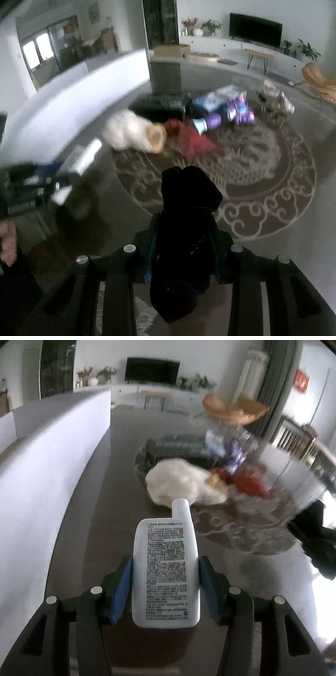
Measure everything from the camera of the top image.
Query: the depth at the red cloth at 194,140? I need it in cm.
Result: Approx. 19.6 centimeters
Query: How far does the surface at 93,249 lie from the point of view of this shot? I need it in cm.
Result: Approx. 14.9 centimeters
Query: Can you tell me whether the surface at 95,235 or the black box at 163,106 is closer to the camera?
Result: The surface at 95,235
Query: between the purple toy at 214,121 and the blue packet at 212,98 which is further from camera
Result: The blue packet
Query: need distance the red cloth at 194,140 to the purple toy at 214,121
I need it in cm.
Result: Approx. 5.7 centimeters
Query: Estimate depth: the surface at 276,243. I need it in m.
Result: Approx. 0.126 meters
